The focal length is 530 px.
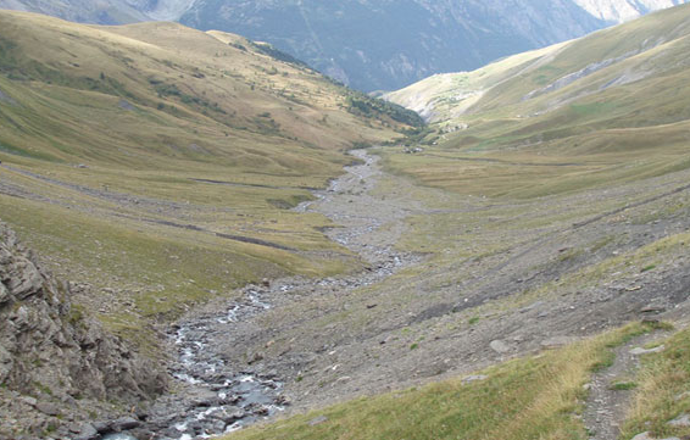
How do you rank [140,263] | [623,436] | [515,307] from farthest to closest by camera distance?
[140,263]
[515,307]
[623,436]

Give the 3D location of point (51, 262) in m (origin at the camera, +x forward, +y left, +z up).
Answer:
(56.53, 31.42, -4.60)

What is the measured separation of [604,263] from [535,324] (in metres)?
11.8

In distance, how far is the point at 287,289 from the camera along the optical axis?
238 ft

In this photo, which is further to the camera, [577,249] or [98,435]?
[577,249]

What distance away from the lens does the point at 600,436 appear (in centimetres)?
1456

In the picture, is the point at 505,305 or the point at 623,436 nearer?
the point at 623,436

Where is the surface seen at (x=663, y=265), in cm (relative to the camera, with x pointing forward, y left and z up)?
(3325, -1981, -282)

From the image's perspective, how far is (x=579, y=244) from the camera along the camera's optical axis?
167 ft

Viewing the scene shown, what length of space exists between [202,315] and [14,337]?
2800 cm

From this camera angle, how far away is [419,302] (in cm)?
5170

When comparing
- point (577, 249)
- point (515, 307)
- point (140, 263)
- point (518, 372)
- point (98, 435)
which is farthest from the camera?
point (140, 263)

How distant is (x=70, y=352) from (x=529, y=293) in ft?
111

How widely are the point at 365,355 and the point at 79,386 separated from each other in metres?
19.6

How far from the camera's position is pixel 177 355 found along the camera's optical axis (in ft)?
154

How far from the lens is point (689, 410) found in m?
13.7

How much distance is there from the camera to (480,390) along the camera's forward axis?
69.4 ft

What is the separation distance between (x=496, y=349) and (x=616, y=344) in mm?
8909

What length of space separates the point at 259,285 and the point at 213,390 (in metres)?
32.5

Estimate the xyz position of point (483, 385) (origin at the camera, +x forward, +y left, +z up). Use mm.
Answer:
(21678, -5650, -6787)

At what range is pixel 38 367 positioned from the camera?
3070cm

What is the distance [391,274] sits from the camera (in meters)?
78.6

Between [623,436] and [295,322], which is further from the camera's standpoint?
[295,322]
